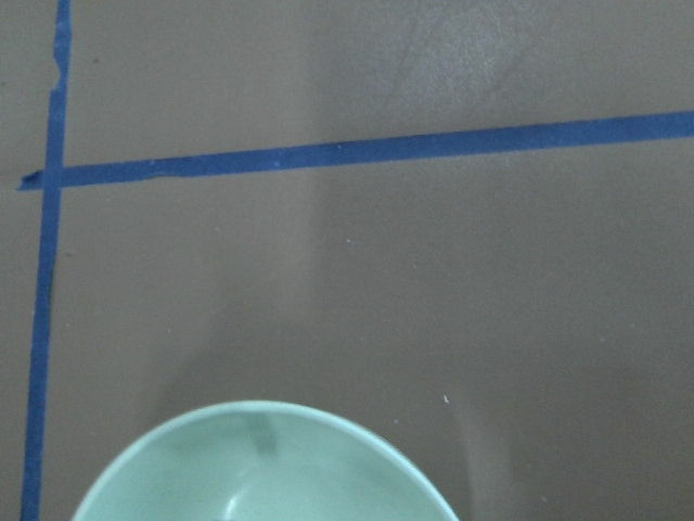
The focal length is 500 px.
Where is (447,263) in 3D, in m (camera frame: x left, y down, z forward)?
(-0.039, 0.002, 0.198)

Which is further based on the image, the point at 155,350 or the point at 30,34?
the point at 30,34

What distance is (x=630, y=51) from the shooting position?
0.194m

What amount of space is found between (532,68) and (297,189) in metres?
0.107

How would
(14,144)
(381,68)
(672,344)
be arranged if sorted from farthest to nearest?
(14,144), (381,68), (672,344)

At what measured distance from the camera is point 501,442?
0.612 ft

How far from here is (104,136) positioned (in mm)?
237

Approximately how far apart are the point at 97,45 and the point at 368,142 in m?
0.146

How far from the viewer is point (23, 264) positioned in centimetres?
23.7

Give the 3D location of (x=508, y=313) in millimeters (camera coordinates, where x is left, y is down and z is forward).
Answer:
(-61, 21, 191)

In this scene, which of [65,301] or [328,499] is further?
[65,301]

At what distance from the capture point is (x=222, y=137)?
224 mm

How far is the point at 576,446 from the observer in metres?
0.181

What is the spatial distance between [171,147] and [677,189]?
8.20 inches

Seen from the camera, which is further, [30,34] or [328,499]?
[30,34]

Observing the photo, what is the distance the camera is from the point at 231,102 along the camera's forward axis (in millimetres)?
225

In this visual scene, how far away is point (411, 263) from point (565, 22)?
0.375 ft

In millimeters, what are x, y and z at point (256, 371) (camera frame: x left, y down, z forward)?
(38, 47, 208)

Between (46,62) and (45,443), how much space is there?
183mm

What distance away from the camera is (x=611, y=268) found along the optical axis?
186 mm

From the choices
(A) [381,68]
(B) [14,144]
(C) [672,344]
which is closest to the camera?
(C) [672,344]

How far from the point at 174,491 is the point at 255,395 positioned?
0.045 meters

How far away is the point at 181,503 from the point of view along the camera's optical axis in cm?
18.4
